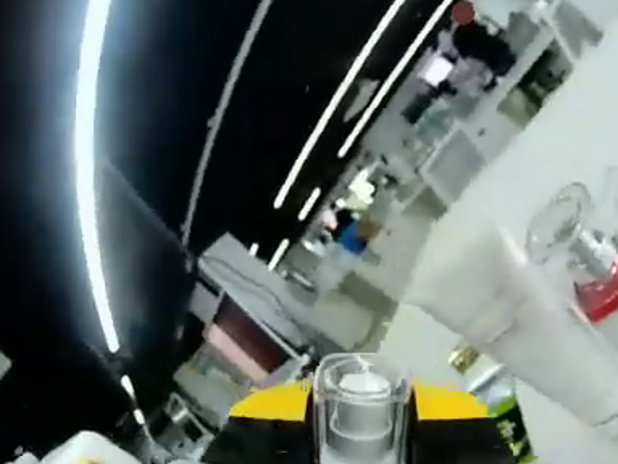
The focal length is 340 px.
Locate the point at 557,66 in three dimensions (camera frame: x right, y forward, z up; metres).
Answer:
(2.221, 2.237, 1.537)

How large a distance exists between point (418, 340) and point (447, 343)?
0.126 m

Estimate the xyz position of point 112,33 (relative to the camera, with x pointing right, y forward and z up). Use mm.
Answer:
(-1346, 1687, 1273)

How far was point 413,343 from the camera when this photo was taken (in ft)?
2.033

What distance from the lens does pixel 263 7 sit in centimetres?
242.5

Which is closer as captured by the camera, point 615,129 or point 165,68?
point 615,129

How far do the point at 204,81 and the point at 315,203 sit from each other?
293.8cm

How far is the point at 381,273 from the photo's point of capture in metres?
3.082

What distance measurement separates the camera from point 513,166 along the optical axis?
757 mm

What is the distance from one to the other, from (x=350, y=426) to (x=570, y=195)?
0.131m

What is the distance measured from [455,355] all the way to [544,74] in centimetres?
316.9

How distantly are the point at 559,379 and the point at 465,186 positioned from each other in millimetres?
1858

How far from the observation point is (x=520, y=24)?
2597 mm

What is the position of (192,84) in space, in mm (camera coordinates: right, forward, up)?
(-1037, 2642, 1255)

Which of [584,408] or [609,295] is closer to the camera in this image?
[609,295]

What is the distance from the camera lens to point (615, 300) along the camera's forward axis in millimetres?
100

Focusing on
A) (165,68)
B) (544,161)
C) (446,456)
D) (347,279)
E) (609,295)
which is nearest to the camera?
(446,456)

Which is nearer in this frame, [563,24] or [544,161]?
[544,161]

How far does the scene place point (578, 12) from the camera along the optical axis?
1.533 metres

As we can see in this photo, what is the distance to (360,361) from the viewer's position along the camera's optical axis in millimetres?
105

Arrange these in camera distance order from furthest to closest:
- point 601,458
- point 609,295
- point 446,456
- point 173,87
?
point 173,87 → point 601,458 → point 609,295 → point 446,456

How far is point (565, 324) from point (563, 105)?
2.688 ft

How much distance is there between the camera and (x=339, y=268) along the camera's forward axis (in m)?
3.520
